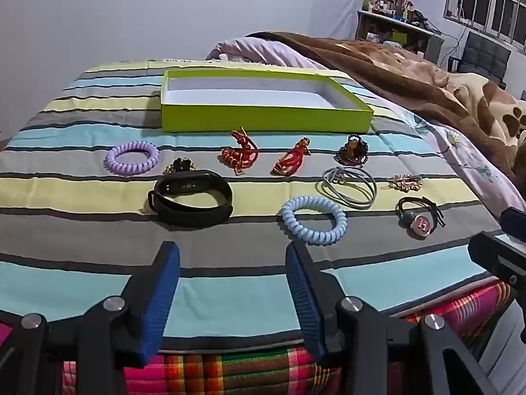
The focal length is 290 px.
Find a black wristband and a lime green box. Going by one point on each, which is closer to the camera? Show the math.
Black wristband: pixel (189, 182), depth ≈ 24.3 cm
Lime green box: pixel (312, 109), depth ≈ 33.5 cm
Depths: 24.3 < 33.5
Closer to the camera: black wristband
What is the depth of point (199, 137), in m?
0.32
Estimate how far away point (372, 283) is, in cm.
17.4
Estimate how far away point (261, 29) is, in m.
1.66
